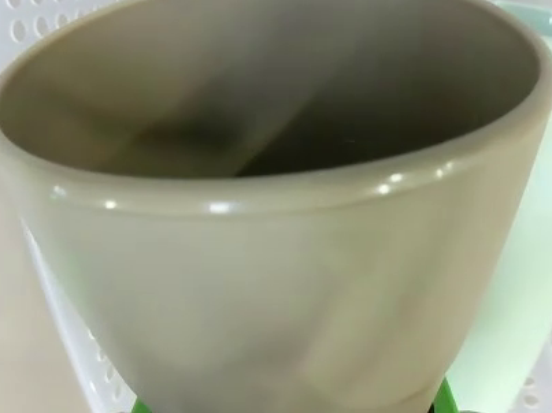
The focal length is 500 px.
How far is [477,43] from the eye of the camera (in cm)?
8.4

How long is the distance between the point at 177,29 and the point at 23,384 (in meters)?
0.305

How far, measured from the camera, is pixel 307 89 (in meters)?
0.116

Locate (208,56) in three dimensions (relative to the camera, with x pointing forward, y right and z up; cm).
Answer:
(11.2, -1.6, 3.5)

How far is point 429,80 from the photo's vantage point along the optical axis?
9.9cm

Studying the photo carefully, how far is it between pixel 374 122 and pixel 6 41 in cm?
12.1

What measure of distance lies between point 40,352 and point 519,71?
316 mm

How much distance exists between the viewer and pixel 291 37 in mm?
111

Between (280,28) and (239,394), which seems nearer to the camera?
(239,394)

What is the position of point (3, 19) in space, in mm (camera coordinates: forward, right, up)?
(139, -90, 62)

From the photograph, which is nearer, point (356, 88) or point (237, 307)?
point (237, 307)

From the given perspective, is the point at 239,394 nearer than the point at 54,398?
Yes

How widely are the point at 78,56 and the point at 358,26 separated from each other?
6.0 cm

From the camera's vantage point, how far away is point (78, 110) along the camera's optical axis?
0.097 meters

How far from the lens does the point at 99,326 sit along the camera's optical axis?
69 mm

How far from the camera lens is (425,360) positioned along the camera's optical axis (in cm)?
7.3

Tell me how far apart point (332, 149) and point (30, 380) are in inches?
11.56

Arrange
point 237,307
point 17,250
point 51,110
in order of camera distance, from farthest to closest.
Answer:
point 17,250
point 51,110
point 237,307

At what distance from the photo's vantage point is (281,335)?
2.32 inches

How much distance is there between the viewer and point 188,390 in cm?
7.1

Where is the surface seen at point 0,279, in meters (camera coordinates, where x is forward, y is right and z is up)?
(0.281, -0.175, -0.045)

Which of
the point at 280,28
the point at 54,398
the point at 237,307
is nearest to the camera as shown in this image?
the point at 237,307

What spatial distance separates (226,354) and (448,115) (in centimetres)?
6.6
